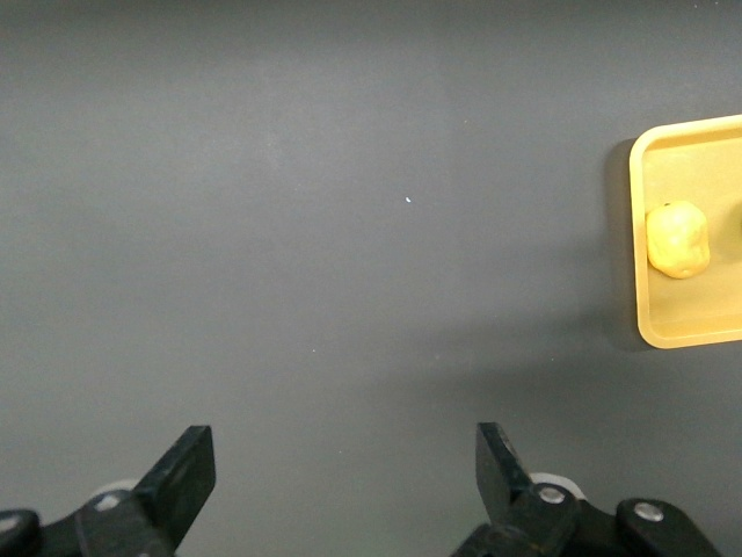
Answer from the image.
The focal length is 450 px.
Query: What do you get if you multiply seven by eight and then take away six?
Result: You get fifty, since seven times eight is fifty-six.
Query: Work out how long the object seen at (675, 240) is.
Result: 9.1 centimetres
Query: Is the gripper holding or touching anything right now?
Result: No, its jaws are open and there is nothing between them.
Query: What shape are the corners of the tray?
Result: The corners of the tray that can be seen are rounded.
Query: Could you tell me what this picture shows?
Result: A black two-fingered gripper is open above a plain grey surface, with a yellow tray holding a lumpy yellow item partly in view at the right.
